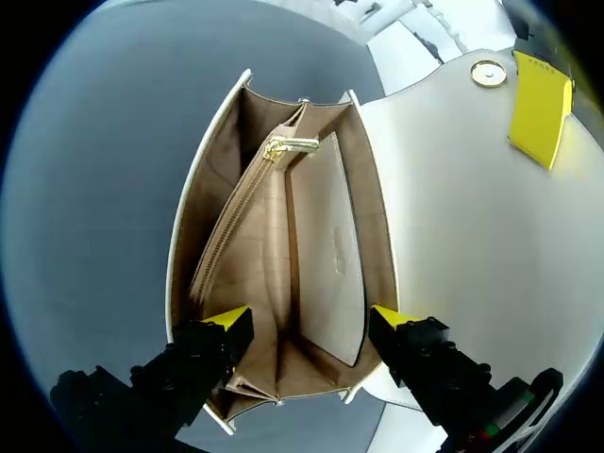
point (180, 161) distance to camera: 151 millimeters
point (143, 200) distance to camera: 131 millimeters
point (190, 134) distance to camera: 156 millimeters
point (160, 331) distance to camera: 127 millimeters
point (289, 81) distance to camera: 224 millimeters
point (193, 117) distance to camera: 157 millimeters
